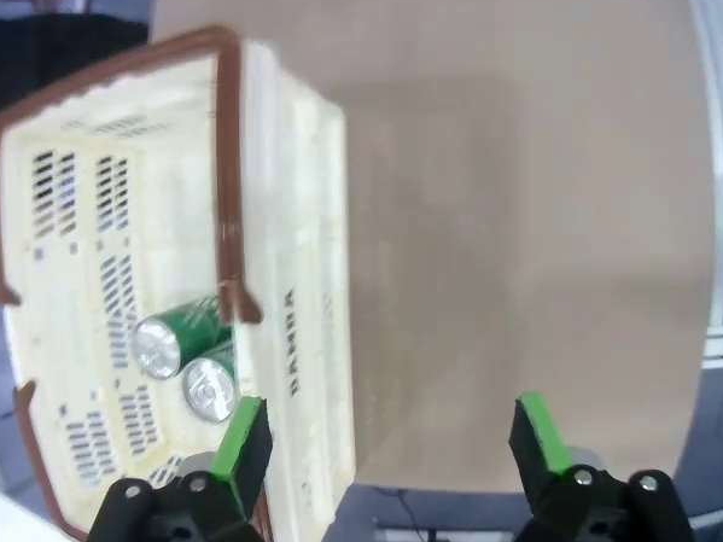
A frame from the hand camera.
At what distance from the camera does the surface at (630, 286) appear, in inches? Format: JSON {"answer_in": 13.6}
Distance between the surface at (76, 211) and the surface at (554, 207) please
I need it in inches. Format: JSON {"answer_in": 17.3}
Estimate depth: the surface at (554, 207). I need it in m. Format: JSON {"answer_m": 0.355}
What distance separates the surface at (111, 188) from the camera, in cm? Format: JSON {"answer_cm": 40.2}
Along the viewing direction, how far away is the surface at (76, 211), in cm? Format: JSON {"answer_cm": 35.5}
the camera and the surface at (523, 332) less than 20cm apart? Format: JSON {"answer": false}
